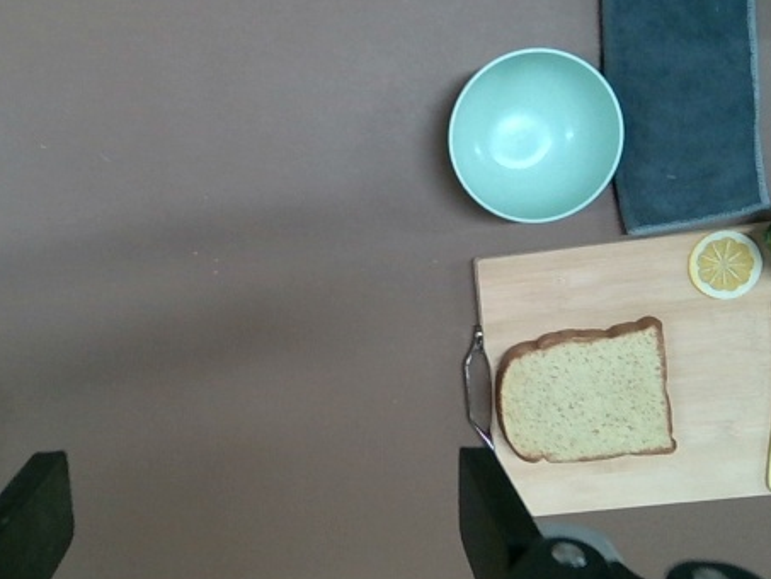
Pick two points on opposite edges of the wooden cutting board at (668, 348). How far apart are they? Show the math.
True span ≈ 23.4 cm
Endpoints: (658, 237), (682, 500)
Span in the image = √((682 - 658)² + (500 - 237)²) = 264 px
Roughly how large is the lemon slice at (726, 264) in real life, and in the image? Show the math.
True span ≈ 5.9 cm
Endpoints: (690, 264), (761, 264)
Span in the image = 761 - 690 = 71 px
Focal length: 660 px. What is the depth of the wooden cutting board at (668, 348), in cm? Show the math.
Distance from the camera = focal length · true span / span in the image = 660 · 23.4 / 264 = 58.5 cm
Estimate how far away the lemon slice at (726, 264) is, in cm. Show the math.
Distance from the camera = focal length · true span / span in the image = 660 · 5.9 / 71 = 54.8 cm
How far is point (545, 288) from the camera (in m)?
0.56
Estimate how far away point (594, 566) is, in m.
0.10
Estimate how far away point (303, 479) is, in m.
0.60
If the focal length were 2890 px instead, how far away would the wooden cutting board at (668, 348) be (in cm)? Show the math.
Distance from the camera = focal length · true span / span in the image = 2890 · 23.4 / 264 = 256.2 cm
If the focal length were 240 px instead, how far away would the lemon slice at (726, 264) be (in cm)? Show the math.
Distance from the camera = focal length · true span / span in the image = 240 · 5.9 / 71 = 19.9 cm
